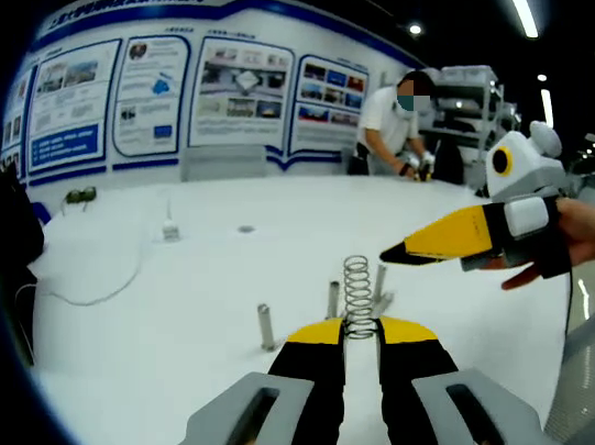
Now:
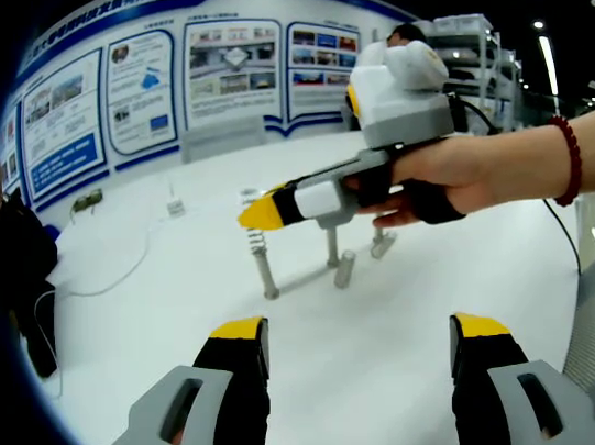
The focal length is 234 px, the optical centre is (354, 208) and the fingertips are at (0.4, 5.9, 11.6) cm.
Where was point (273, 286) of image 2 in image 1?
[271, 339]
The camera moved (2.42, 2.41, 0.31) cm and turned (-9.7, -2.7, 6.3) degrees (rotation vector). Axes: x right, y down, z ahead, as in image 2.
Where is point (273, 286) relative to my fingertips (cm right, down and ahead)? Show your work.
Match in image 1: (271, 339)
Lens distortion: large, but it mostly cancels out here
Without the rotation = (271, 339) rotated by (9.7, 2.7, -6.3) degrees = (300, 297)
Parallax in x = 300 − 273 = 27 px
Pixels from centre = 300 − 354 = -54 px
Depth = (focal length × move right − pixels from centre × move ahead) / parallax = (234 × 2.42 − (-54) × 0.31) / 27 = (566.28 − (-16.74)) / 27 = 583.02 / 27 = 21.6 cm
Right of the camera ≈ -8.2 cm
Down from the camera ≈ 7.8 cm
Offset = (right, down, depth) − fingertips = (-8.2, 7.8, 21.6) − (0.4, 5.9, 11.6) = (-8.6, 1.9, 10.0) cm
Between the fingers? no
